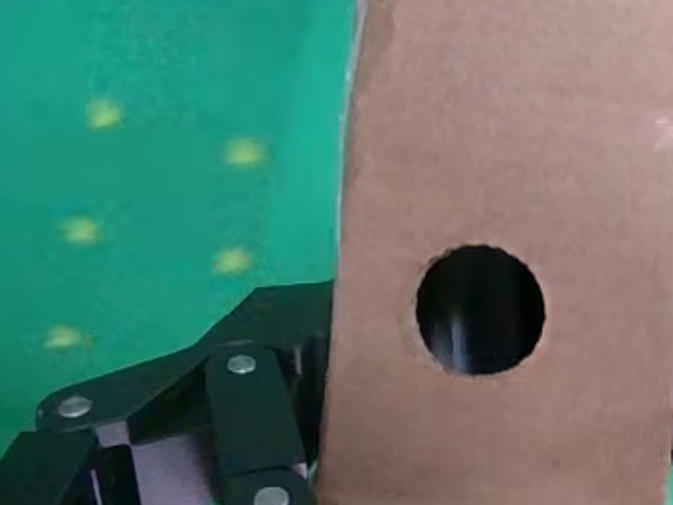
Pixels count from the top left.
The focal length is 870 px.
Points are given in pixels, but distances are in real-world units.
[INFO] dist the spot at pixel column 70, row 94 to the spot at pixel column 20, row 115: 3 centimeters.
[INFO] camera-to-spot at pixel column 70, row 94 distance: 46 centimeters.
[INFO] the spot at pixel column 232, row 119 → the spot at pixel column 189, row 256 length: 8 centimeters.
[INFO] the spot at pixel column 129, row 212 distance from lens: 46 centimeters.
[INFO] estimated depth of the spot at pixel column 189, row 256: 46 centimeters.
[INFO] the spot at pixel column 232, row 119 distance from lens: 47 centimeters.
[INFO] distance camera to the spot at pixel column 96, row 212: 46 centimeters.
